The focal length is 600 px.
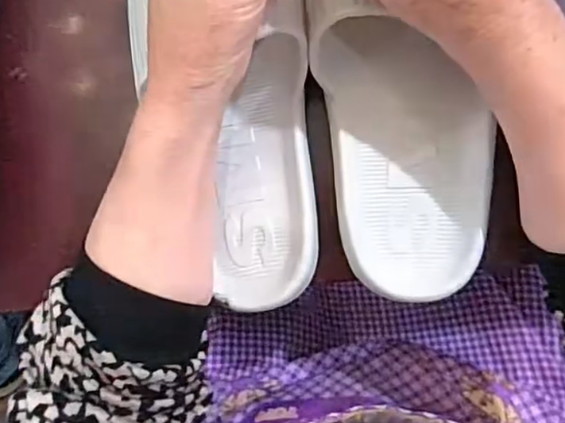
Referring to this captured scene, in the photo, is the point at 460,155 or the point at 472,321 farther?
the point at 472,321

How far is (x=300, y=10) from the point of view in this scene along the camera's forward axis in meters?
0.319

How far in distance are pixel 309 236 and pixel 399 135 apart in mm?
79

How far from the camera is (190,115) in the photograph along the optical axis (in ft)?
0.935

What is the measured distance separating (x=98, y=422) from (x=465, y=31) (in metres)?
0.263

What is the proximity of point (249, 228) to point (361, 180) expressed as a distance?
73mm

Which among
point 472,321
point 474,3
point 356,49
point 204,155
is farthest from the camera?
point 472,321

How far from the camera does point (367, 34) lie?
0.336m

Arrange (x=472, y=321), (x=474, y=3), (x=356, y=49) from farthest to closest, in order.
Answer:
(x=472, y=321), (x=356, y=49), (x=474, y=3)

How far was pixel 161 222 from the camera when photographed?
306 millimetres

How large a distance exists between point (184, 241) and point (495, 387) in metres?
0.328

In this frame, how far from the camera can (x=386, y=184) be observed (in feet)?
1.158

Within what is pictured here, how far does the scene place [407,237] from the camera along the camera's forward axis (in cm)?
35.1

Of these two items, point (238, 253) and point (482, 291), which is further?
point (482, 291)

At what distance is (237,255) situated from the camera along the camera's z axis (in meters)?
0.364

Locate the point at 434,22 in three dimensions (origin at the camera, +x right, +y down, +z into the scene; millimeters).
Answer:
(67, -85, 268)

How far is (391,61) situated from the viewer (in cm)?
34.1

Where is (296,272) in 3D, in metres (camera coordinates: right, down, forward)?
(0.008, 0.035, 0.356)

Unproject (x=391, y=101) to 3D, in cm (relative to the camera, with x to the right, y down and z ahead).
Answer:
(6.2, -6.5, 34.7)

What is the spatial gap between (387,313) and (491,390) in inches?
4.36

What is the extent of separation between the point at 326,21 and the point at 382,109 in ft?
0.221

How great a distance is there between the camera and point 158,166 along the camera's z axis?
0.953ft

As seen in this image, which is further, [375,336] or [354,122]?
[375,336]
